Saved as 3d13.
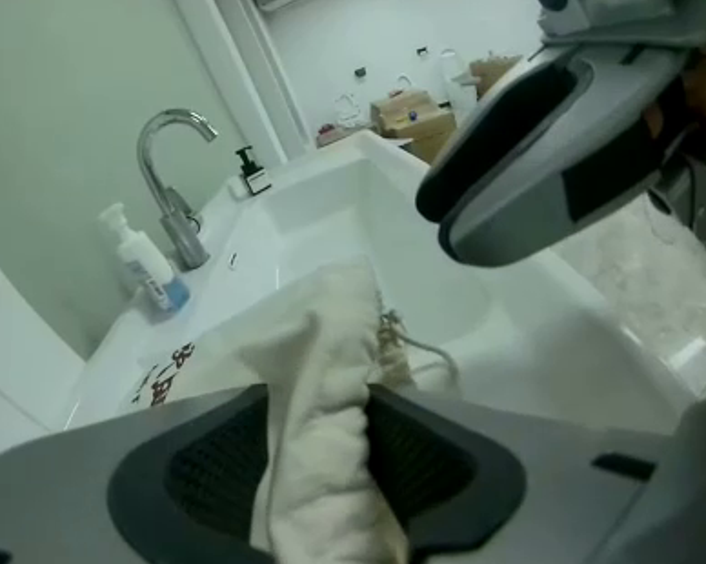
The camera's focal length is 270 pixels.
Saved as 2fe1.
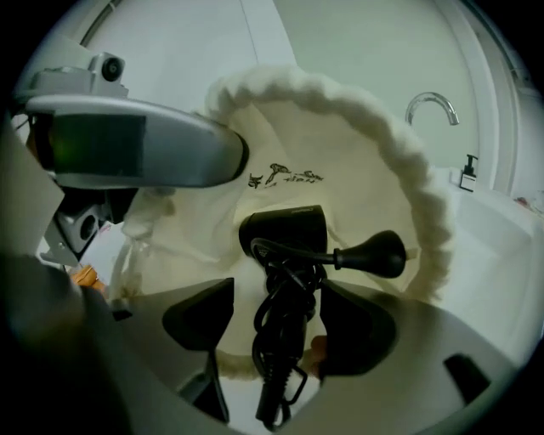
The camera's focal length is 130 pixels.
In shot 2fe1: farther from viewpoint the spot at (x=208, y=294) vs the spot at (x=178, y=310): spot at (x=208, y=294)
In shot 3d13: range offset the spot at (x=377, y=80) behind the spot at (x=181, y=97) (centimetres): 297.8
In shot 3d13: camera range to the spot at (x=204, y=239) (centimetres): 53.9
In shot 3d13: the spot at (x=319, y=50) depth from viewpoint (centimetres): 343.3
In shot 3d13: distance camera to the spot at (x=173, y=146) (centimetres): 76.3
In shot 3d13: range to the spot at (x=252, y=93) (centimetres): 138.5
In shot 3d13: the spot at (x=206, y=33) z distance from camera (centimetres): 107.4
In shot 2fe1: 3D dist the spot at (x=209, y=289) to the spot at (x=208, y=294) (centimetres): 0.7
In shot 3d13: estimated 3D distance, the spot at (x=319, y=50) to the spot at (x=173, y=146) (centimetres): 417.0
